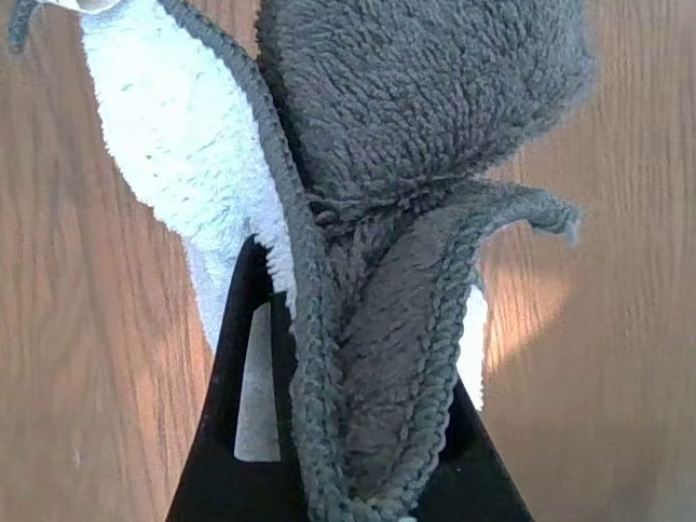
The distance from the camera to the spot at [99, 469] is 49 centimetres.
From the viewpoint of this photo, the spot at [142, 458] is 49 centimetres away.
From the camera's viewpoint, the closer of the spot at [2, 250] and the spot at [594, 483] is the spot at [2, 250].
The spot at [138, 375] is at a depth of 46 centimetres.
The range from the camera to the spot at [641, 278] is 45 centimetres.
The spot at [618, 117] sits 41 centimetres from the camera.
